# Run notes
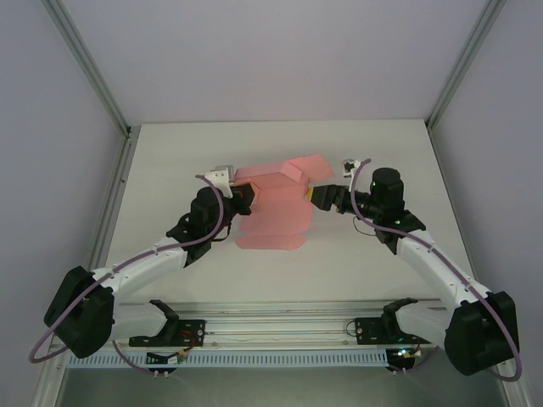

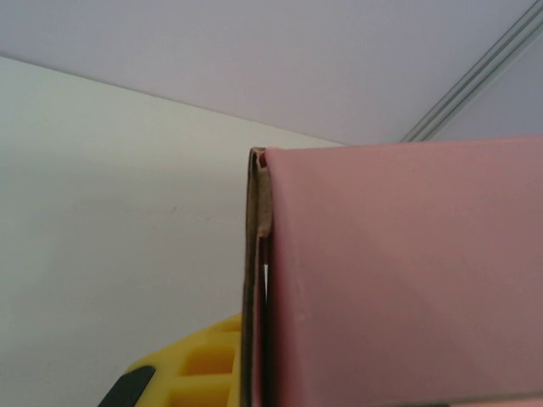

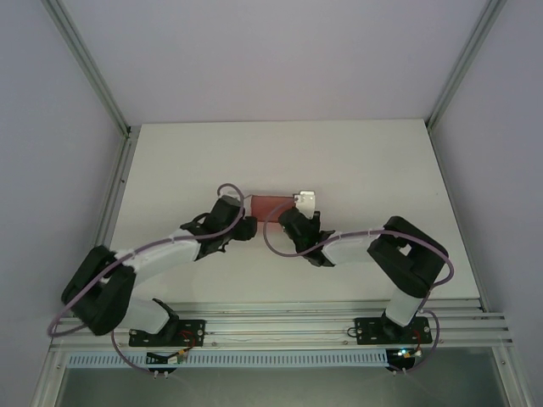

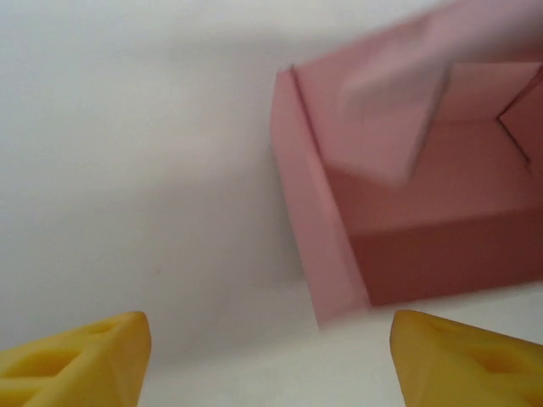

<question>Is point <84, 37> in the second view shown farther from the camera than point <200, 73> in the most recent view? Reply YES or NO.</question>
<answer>YES</answer>
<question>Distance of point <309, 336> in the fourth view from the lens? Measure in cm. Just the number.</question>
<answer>15.5</answer>
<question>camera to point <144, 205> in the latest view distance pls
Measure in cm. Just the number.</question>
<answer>16.1</answer>
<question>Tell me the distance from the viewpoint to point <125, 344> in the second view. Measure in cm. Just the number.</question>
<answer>26.6</answer>
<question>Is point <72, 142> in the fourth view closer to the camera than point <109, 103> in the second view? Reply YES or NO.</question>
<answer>YES</answer>
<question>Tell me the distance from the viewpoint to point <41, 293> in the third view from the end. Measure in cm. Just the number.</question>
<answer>25.9</answer>
